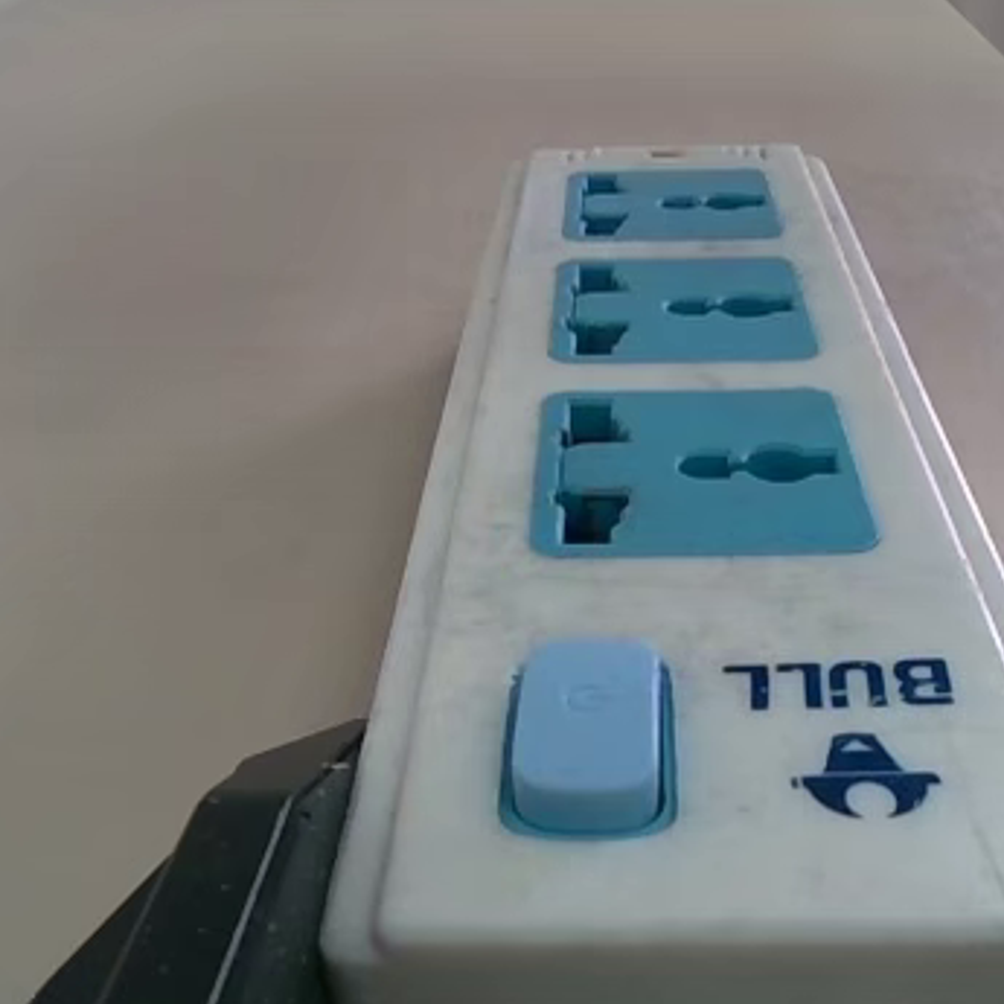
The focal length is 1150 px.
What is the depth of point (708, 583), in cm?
10.0
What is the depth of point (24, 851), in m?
0.122
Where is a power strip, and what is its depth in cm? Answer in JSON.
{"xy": [731, 848], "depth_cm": 7.9}
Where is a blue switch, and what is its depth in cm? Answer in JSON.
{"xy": [589, 766], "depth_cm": 8.0}
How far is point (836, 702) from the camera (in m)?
0.088
